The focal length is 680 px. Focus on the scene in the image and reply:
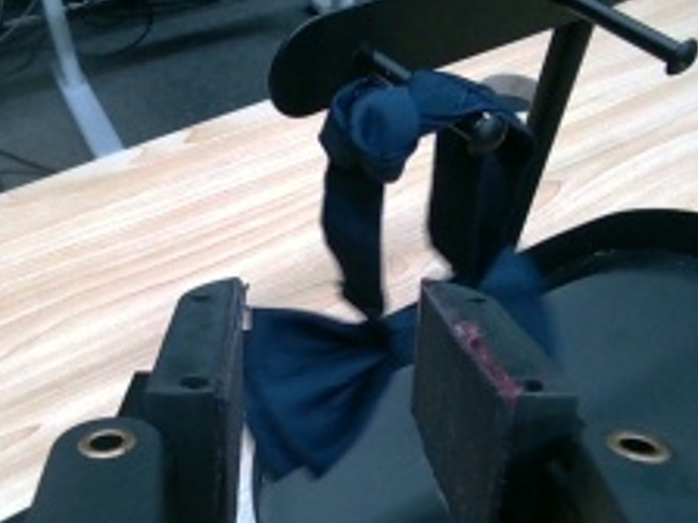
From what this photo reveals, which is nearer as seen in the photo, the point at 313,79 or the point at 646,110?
the point at 313,79

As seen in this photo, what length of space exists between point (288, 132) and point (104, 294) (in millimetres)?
172

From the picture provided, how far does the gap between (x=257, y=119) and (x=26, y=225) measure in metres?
0.17

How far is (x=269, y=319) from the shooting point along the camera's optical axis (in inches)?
8.15

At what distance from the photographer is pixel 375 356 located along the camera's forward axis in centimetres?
21.4

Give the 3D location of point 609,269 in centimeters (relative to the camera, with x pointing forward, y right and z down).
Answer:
(37.6, 13.5, 0.5)

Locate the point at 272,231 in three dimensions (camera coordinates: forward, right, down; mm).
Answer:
(390, -45, -17)

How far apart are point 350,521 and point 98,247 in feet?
0.69

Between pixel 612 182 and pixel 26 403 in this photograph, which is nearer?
pixel 26 403

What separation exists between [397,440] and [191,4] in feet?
6.04

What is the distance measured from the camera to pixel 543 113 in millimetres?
248

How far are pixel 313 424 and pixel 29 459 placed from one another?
0.16 meters

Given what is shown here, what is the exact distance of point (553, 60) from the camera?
0.771ft

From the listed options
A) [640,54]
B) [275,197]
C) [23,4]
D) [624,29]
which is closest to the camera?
[624,29]

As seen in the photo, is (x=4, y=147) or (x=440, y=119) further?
(x=4, y=147)

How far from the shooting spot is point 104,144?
55.00 inches

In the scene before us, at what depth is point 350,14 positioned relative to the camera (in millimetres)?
152

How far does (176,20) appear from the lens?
182.5 centimetres

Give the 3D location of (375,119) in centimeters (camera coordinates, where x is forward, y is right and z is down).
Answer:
(14.1, 0.5, -2.9)

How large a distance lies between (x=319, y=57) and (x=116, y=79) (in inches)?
63.81

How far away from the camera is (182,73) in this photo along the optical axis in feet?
5.40

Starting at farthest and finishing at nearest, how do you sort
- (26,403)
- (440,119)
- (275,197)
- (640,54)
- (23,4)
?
1. (23,4)
2. (640,54)
3. (275,197)
4. (26,403)
5. (440,119)

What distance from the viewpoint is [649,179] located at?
1.434 ft
